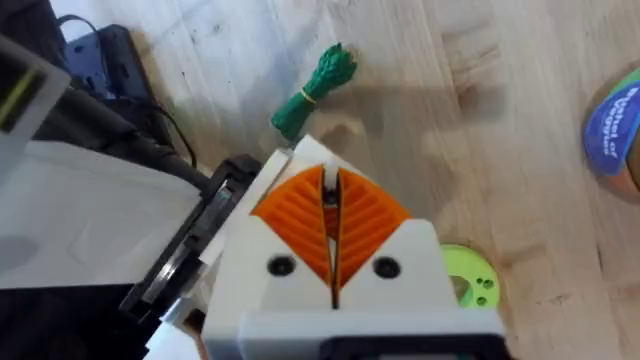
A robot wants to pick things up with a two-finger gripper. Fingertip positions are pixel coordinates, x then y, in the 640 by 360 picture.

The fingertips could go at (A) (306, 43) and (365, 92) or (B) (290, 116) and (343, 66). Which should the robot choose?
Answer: A

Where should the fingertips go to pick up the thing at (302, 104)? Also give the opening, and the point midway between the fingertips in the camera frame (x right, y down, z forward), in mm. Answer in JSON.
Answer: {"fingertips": [[297, 78], [329, 109]], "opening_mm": 43, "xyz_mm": [-10, -79, 358]}

